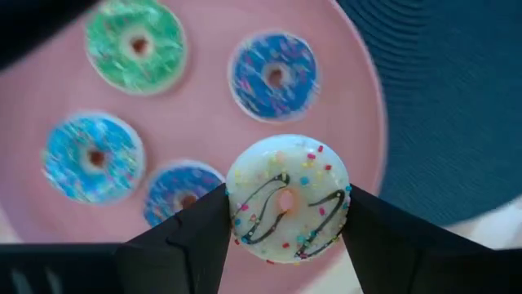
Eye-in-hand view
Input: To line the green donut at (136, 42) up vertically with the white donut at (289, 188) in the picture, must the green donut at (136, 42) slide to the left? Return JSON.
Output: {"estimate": "no"}
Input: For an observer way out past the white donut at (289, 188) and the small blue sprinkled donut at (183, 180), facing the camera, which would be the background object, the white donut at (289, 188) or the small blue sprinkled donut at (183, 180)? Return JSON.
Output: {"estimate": "the white donut"}
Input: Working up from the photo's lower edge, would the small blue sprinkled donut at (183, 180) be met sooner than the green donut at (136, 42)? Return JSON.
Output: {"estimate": "yes"}
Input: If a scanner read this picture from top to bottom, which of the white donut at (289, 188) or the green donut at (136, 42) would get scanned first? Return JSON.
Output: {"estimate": "the green donut"}
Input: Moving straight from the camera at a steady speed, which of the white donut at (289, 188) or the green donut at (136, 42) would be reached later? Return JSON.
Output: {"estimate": "the green donut"}
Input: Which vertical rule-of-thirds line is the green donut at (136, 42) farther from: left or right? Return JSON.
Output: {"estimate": "right"}
